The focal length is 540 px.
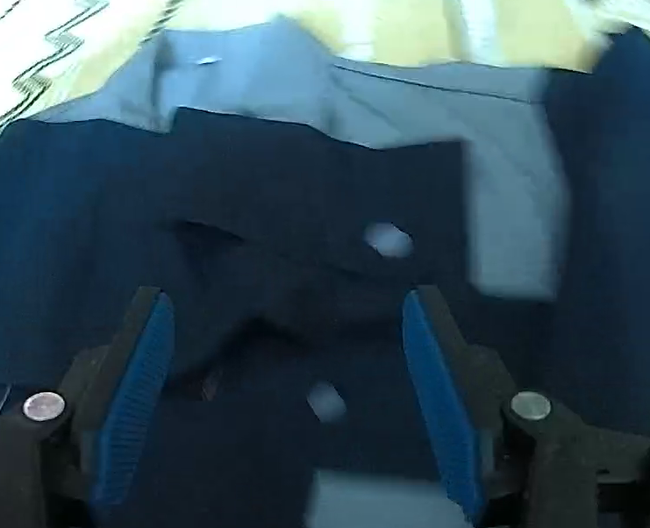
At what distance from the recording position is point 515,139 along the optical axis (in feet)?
0.787

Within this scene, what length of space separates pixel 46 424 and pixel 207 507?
0.118 m

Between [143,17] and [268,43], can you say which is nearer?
[268,43]

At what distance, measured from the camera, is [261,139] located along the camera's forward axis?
0.896 feet

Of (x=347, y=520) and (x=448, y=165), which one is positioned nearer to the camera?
(x=347, y=520)

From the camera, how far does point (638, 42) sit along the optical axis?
0.697ft

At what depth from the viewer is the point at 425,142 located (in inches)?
9.98

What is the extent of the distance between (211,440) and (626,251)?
163 mm

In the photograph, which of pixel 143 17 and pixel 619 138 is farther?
pixel 143 17

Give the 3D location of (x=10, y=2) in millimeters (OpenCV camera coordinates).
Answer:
(-460, -368, 619)

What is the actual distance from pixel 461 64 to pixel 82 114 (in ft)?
0.860

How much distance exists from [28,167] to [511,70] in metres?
0.312

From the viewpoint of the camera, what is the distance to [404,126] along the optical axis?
26.4 centimetres

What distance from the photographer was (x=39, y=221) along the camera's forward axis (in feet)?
0.945

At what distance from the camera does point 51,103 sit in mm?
390

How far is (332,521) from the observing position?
164mm

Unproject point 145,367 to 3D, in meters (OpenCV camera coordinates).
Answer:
(-0.033, 0.020, 0.097)
